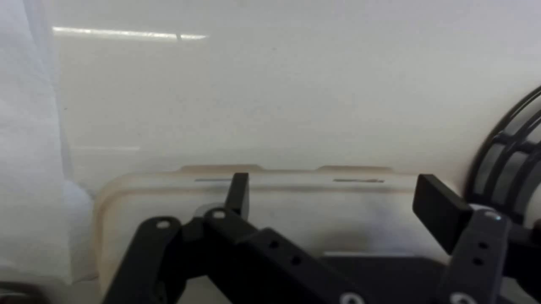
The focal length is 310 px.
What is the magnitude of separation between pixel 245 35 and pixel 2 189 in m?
0.194

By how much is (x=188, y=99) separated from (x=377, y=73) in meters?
0.123

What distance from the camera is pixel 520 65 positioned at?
0.672 feet

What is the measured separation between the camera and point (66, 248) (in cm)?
23.3

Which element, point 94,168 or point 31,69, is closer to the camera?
point 31,69

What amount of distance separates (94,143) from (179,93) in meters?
0.068

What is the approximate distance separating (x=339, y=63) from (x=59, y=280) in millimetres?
266

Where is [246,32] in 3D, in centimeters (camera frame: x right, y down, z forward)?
(-1.6, -7.2, 18.5)

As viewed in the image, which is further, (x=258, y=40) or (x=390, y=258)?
(x=258, y=40)

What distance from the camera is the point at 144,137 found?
0.207 metres

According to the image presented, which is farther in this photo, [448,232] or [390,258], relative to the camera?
[448,232]

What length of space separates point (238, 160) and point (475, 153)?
6.82 inches

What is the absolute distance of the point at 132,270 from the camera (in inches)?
3.40

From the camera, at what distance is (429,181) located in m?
0.145

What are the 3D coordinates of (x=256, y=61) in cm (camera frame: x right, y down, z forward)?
(-1.0, -5.7, 19.2)

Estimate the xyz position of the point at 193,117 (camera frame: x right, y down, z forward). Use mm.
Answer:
(-52, -24, 204)

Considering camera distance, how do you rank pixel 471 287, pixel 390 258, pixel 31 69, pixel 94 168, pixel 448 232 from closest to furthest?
pixel 471 287 → pixel 390 258 → pixel 448 232 → pixel 31 69 → pixel 94 168

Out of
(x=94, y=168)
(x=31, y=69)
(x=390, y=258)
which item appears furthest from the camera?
(x=94, y=168)

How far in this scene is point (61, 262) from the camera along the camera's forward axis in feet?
0.779

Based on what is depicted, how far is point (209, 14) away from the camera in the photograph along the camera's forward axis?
0.180 m

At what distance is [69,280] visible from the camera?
0.244 m

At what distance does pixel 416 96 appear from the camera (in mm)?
208

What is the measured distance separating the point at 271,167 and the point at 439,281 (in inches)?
6.08
